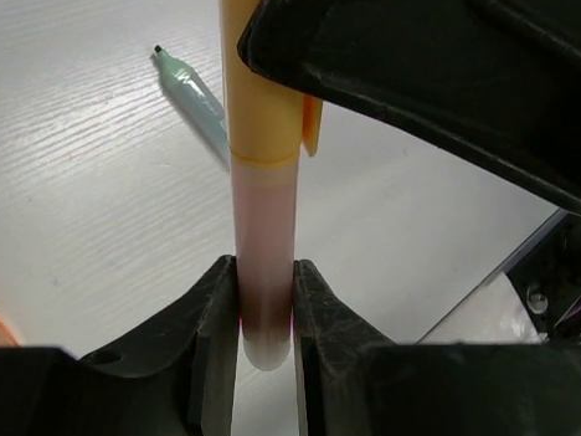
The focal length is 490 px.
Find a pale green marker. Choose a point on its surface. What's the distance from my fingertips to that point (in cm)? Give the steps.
Where the fingertips would meet: at (266, 266), depth ~ 14.9 cm
Pale green marker: at (180, 82), depth ~ 34.6 cm
Ahead = object depth - fingertip depth = 34.6 - 14.9 = 19.7 cm
Right of the fingertips ~ -6.9 cm
Down from the fingertips ~ -10.9 cm
Straight-line distance = sqrt(ahead**2 + right**2 + down**2) = sqrt(19.7**2 + (-6.9)**2 + (-10.9)**2) = 23.5 cm
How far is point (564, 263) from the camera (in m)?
0.49
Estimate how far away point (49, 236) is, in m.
0.30
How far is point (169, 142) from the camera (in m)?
0.34
